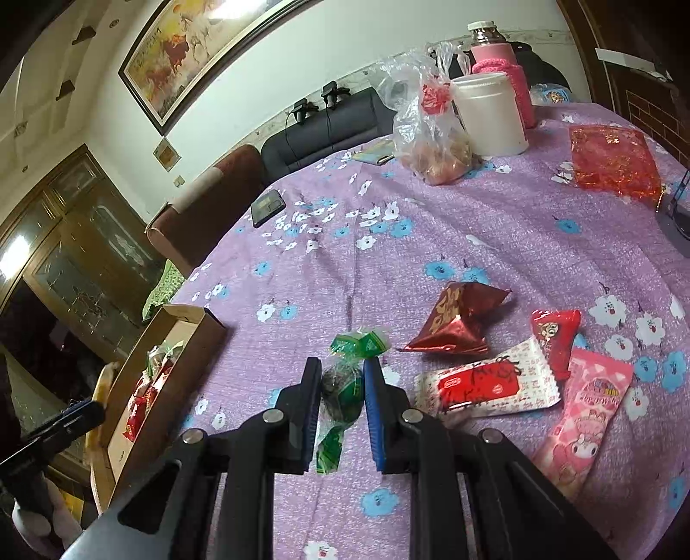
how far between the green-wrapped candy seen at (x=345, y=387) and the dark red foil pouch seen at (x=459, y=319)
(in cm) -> about 6.9 cm
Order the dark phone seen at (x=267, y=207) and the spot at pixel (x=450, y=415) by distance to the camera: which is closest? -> the spot at pixel (x=450, y=415)
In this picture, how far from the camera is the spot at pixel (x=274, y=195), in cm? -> about 57.2 cm
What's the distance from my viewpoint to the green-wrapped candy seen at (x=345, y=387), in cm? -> about 11.0 cm
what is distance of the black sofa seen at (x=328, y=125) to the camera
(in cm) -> about 122.2 cm
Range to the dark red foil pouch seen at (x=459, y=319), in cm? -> about 13.0 cm
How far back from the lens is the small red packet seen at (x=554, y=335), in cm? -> about 10.0 cm
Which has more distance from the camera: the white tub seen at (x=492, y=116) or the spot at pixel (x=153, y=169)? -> the spot at pixel (x=153, y=169)
